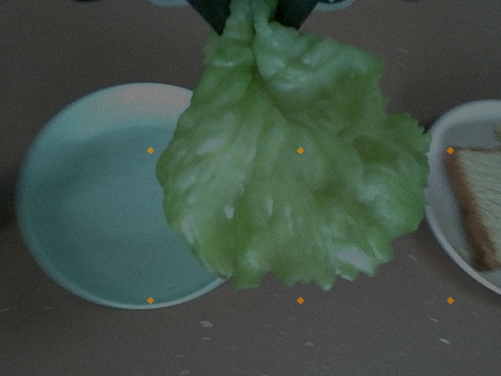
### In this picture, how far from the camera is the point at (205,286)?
Around 335 mm.

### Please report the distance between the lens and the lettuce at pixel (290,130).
Maybe 122 mm.

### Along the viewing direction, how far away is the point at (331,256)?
Looks like 118 mm.

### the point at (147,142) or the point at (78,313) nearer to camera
That's the point at (78,313).

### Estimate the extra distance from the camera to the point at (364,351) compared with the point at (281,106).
It's 234 mm deeper.

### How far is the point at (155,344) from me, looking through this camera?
The depth is 339 mm.

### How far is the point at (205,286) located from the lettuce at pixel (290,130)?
Roughly 235 mm in a straight line.

